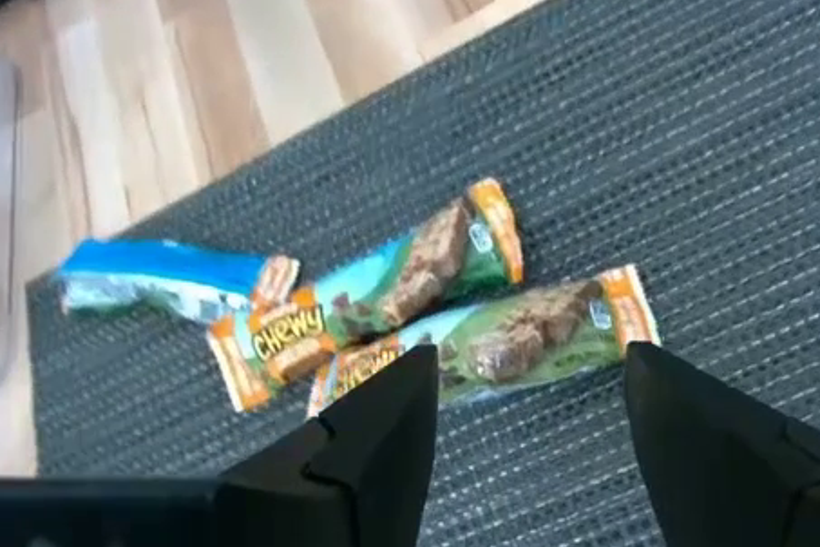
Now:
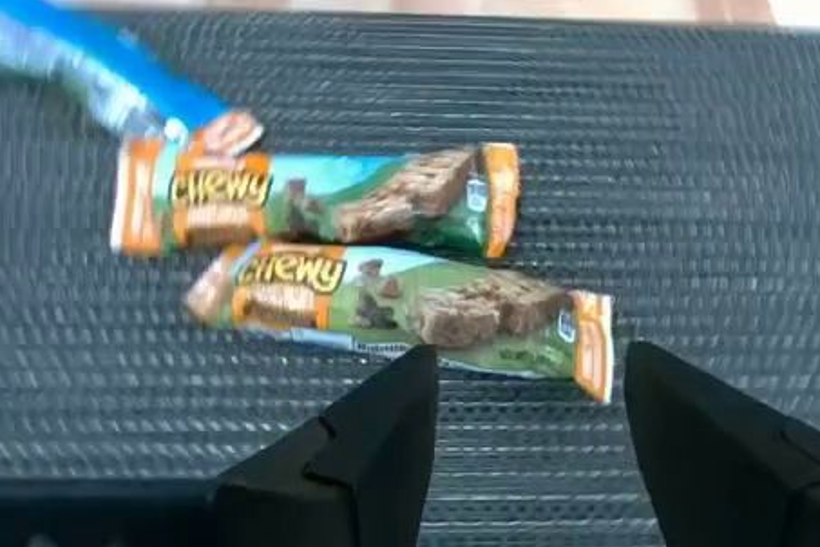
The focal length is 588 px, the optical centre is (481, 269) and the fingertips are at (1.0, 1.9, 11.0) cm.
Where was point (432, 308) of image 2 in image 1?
[485, 351]
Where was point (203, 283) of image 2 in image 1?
[312, 407]
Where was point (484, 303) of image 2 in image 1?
[523, 328]
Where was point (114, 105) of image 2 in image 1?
[187, 302]
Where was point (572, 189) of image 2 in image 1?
[562, 182]
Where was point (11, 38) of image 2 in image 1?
[98, 288]
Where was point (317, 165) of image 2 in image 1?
[349, 275]
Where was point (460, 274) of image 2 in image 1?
[495, 313]
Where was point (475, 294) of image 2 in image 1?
[513, 325]
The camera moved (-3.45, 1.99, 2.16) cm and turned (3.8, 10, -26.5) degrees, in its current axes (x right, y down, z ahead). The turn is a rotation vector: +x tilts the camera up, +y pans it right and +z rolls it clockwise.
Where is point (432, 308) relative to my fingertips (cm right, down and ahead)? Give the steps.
In image 1: (485, 351)
Lens distortion: small
With the camera's turn undone = (485, 351) rotated by (-3.8, -10, 26.5) degrees = (337, 361)
Parallax in x = 337 − 432 = -95 px
Pixels from centre = 337 − 481 = -144 px
Depth = (focal length × move right − pixels from centre × move ahead) ÷ parallax = (588 × (-3.45) − (-144) × 2.16) ÷ (-95) = (-2028.6 − (-311.04)) ÷ (-95) = -1717.56 ÷ (-95) = 18.1 cm
Right of the camera = (x − centre x) × depth ÷ focal length = (432 − 481) × 18.1 ÷ 588 = -1.5 cm
Down from the camera = (y − centre y) × depth ÷ focal length = (308 − 269) × 18.1 ÷ 588 = 1.2 cm
From the fingertips = (right, down, depth) − fingertips = (-1.5, 1.2, 18.1) − (1.0, 1.9, 11.0) = (-2.5, -0.7, 7.1) cm
Would the fingertips close on that exact spot? no
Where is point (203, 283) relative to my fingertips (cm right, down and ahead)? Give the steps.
In image 1: (312, 407)
Lens distortion: small
With the camera's turn undone = (312, 407) rotated by (-3.8, -10, 26.5) degrees = (135, 336)
Parallax in x = 135 − 203 = -68 px
Pixels from centre = 135 − 481 = -346 px
Depth = (focal length × move right − pixels from centre × move ahead) ÷ parallax = (588 × (-3.45) − (-346) × 2.16) ÷ (-68) = (-2028.6 − (-747.36)) ÷ (-68) = -1281.24 ÷ (-68) = 18.8 cm
Right of the camera = (x − centre x) × depth ÷ focal length = (203 − 481) × 18.8 ÷ 588 = -8.9 cm
Down from the camera = (y − centre y) × depth ÷ focal length = (283 − 269) × 18.8 ÷ 588 = 0.4 cm
From the fingertips = (right, down, depth) − fingertips = (-8.9, 0.4, 18.8) − (1.0, 1.9, 11.0) = (-9.9, -1.5, 7.8) cm
Would the fingertips close on that exact spot? no
